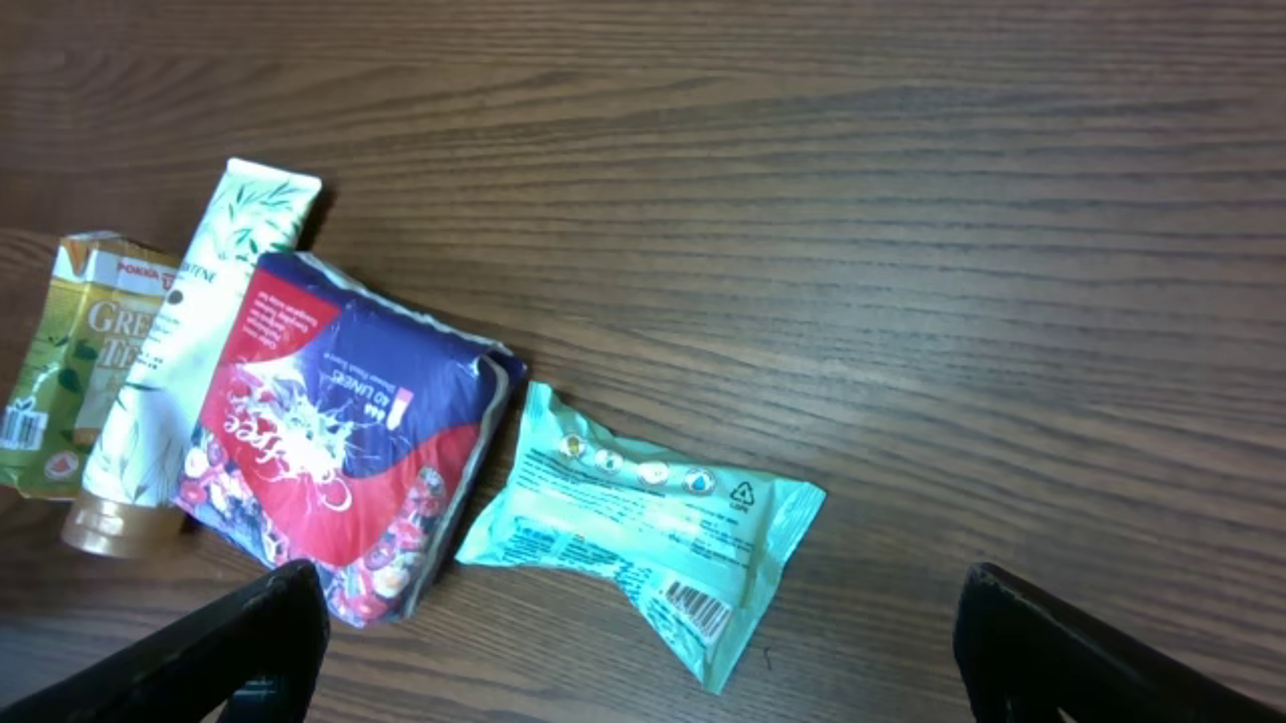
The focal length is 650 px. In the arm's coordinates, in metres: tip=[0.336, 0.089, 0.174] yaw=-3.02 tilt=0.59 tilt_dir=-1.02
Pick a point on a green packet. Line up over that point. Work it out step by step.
Green packet: pixel (617, 511)
Spot straight below the gripper: (752, 493)
Gap right in the image ≈ -0.052 m
Gap up in the image ≈ -0.007 m
Image right, in the arm's axes = (cos(yaw), sin(yaw)) = (cos(-3.02), sin(-3.02)) = (-0.993, -0.121)
Image up, in the arm's axes = (-sin(yaw), cos(yaw)) = (0.121, -0.993)
Move = gap right · image right + gap up · image up = -0.052 · (-0.993, -0.121) + (-0.007) · (0.121, -0.993) = (0.051, 0.013) m
Goal = tip + move = (0.336, 0.089) + (0.051, 0.013) = (0.387, 0.102) m
Distance to move = √(0.051² + 0.013²) = 0.053 m
Lined up already (within 0.02 m)? 0.053 ≥ 0.02, so no
